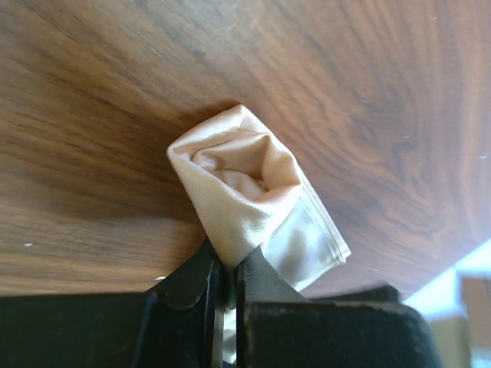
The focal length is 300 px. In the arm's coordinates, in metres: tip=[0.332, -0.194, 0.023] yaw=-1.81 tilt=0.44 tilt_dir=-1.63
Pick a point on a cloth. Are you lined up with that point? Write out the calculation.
Cloth: pixel (239, 212)
Where the gripper would land: (223, 216)
Error right in the picture ≈ -0.004 m
Error up in the picture ≈ 0.036 m
Picture right, in the arm's axes = (cos(yaw), sin(yaw)) = (cos(-1.81), sin(-1.81)) = (-0.237, -0.972)
Picture up, in the arm's axes = (-sin(yaw), cos(yaw)) = (0.972, -0.237)
Move = error right · picture right + error up · picture up = -0.004 · (-0.237, -0.972) + 0.036 · (0.972, -0.237) = (0.036, -0.005) m
Target = tip + move = (0.332, -0.194) + (0.036, -0.005) = (0.368, -0.199) m
Length of the move = √(0.036² + (-0.005)²) = 0.036 m
Lined up (within 0.02 m)? 0.036 ≥ 0.02, so no
